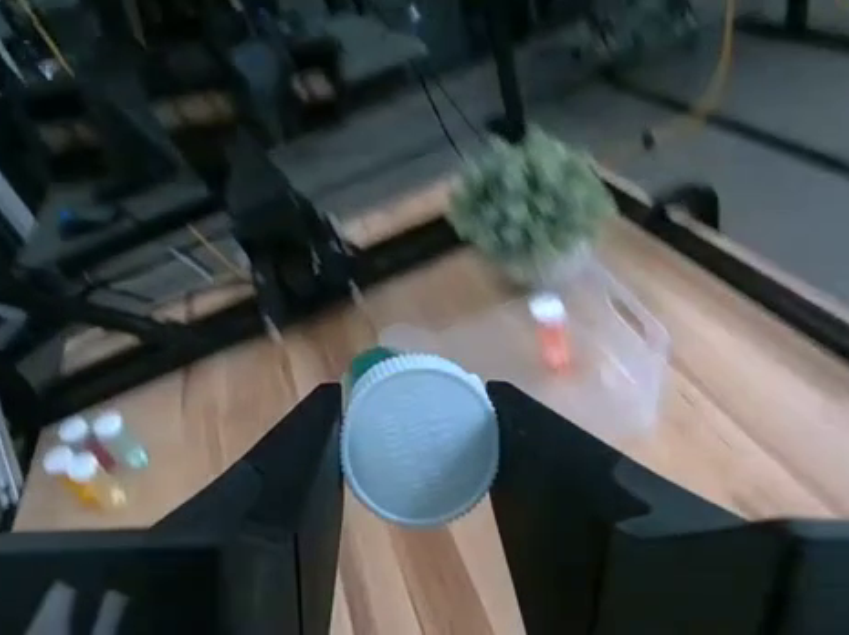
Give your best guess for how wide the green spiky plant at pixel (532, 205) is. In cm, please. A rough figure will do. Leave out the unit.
13
